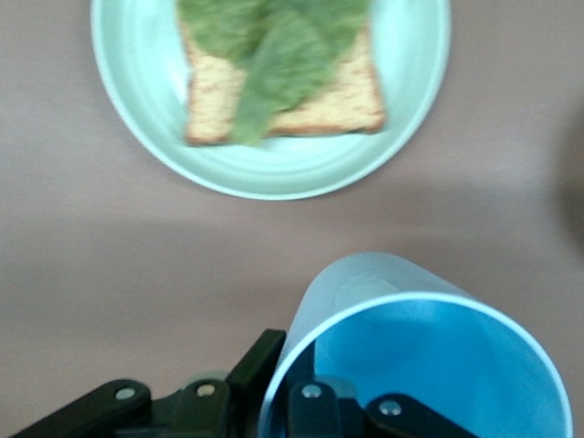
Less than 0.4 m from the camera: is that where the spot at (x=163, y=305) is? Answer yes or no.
yes
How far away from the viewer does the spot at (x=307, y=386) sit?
about 12.2 cm
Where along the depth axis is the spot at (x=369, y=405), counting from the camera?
about 11.3 cm
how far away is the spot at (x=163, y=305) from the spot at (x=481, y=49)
about 25.8 cm
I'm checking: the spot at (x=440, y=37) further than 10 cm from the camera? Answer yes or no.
yes
